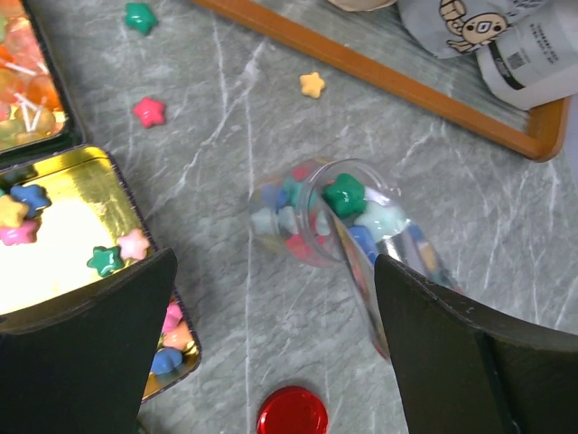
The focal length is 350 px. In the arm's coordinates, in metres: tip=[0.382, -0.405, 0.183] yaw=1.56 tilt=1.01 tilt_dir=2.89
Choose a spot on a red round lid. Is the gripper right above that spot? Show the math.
Red round lid: pixel (292, 410)
Where the gripper would land: (214, 255)
Gap right in the image ≈ 0.072 m
Gap up in the image ≈ -0.137 m
Image right, in the arm's axes = (cos(yaw), sin(yaw)) = (cos(1.56), sin(1.56)) = (0.011, 1.000)
Image up, in the arm's axes = (-sin(yaw), cos(yaw)) = (-1.000, 0.011)
Move = gap right × image right + gap up × image up = 0.072 × (0.011, 1.000) + (-0.137) × (-1.000, 0.011) = (0.138, 0.070) m
New position = tip + move = (0.382, -0.405) + (0.138, 0.070) = (0.520, -0.335) m
Length of the move = √(0.138² + 0.070²) = 0.155 m
Lined up (within 0.02 m)? 0.155 ≥ 0.02, so no
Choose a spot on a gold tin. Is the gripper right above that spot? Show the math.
Gold tin: pixel (93, 212)
Where the gripper would land: (214, 255)
Gap right in the image ≈ -0.092 m
Gap up in the image ≈ 0.031 m
Image right, in the arm's axes = (cos(yaw), sin(yaw)) = (cos(1.56), sin(1.56)) = (0.011, 1.000)
Image up, in the arm's axes = (-sin(yaw), cos(yaw)) = (-1.000, 0.011)
Move = gap right × image right + gap up × image up = -0.092 × (0.011, 1.000) + 0.031 × (-1.000, 0.011) = (-0.032, -0.092) m
New position = tip + move = (0.382, -0.405) + (-0.032, -0.092) = (0.350, -0.497) m
Length of the move = √((-0.032)² + (-0.092)²) = 0.097 m
Lined up (within 0.02 m)? 0.097 ≥ 0.02, so no
